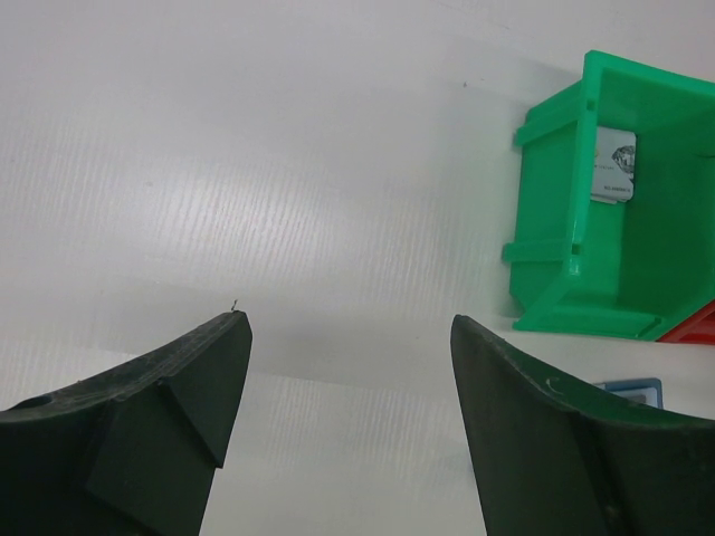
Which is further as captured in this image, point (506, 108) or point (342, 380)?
point (506, 108)

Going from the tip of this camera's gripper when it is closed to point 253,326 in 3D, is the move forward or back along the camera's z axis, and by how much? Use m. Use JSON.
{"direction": "forward", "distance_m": 0.143}

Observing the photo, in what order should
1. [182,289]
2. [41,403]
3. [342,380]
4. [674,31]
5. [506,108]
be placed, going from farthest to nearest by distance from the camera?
[674,31] → [506,108] → [342,380] → [182,289] → [41,403]

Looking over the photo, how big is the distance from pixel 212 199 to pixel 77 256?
8.9 centimetres

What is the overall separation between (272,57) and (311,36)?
0.032 meters

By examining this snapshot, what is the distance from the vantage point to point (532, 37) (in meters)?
0.338

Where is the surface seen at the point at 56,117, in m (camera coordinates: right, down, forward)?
(-0.188, -0.095, 0.266)

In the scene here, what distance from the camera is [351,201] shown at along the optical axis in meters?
0.307

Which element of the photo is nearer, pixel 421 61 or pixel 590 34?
pixel 421 61

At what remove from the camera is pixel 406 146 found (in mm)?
315

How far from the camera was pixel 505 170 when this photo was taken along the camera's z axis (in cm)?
33.3

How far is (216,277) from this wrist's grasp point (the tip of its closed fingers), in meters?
0.166

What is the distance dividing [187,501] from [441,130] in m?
0.290

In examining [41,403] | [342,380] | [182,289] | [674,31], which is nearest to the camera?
[41,403]

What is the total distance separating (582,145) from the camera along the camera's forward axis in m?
0.259

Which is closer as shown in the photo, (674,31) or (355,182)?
(355,182)

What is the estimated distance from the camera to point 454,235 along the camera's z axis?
0.324 meters

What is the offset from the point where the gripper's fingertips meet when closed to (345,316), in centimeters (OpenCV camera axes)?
(-0.7, 1.5, 15.8)

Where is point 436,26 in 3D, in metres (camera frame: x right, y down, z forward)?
(0.055, -0.182, 0.320)

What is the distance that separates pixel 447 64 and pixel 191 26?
7.05 inches

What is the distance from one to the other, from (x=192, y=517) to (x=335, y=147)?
0.249 meters

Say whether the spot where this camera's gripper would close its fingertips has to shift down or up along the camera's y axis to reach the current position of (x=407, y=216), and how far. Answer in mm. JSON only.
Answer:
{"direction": "up", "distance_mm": 57}

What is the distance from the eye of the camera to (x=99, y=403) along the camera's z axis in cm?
7.1

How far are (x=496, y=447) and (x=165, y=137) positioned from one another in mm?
272

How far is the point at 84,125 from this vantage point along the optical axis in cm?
26.9

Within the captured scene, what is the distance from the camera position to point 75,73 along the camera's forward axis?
26.8 cm

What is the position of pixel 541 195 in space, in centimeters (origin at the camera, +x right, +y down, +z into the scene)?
(12.4, -5.3, 30.2)
